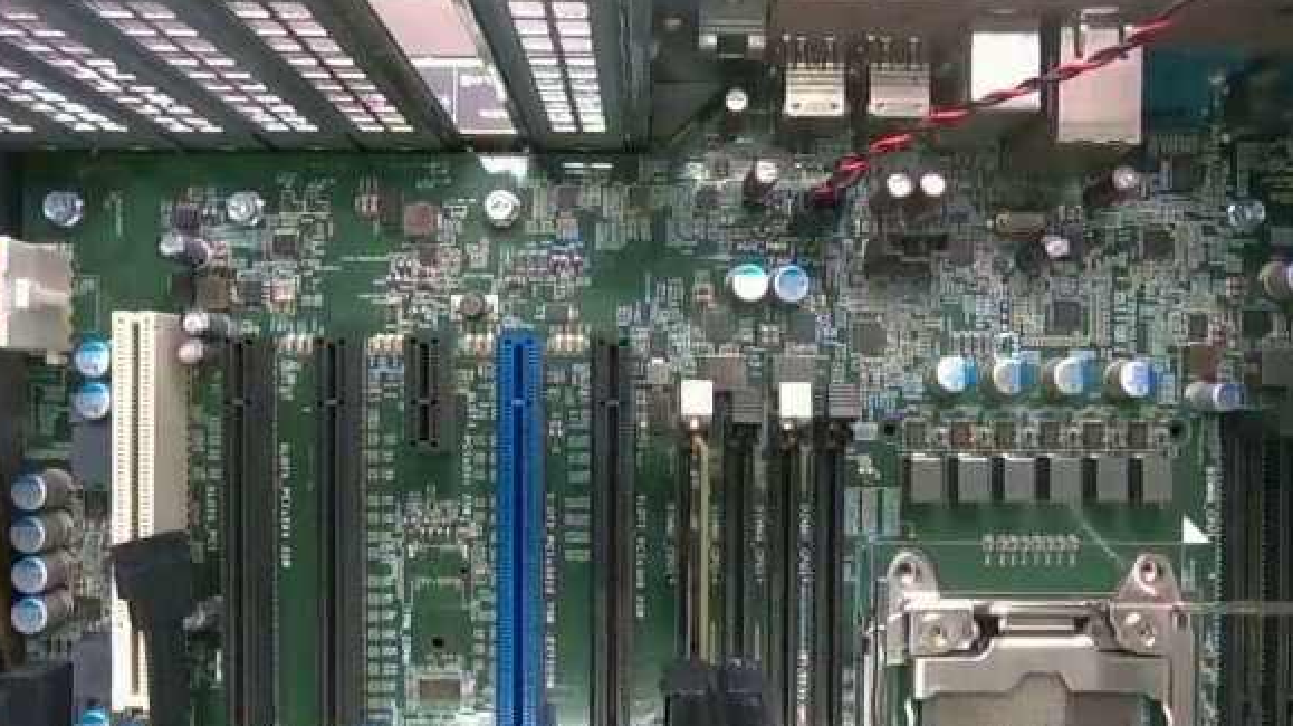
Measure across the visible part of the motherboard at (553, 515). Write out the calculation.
Actual size ≈ 26.4 cm
Edge pixels: (72, 535), (1219, 489)
Size in the image = sqrt((1219 - 72)^2 + (535 - 489)^2) = 1148 px
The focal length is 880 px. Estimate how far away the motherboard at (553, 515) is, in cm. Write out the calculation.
Depth = focal length * actual size / size in the image = 880 * 26.4 / 1148 = 20.2 cm
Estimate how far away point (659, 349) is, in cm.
19.9
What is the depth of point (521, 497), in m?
0.192
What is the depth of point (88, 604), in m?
0.200
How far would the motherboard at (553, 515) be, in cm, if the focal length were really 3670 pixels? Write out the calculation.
Depth = focal length * actual size / size in the image = 3670 * 26.4 / 1148 = 84.4 cm
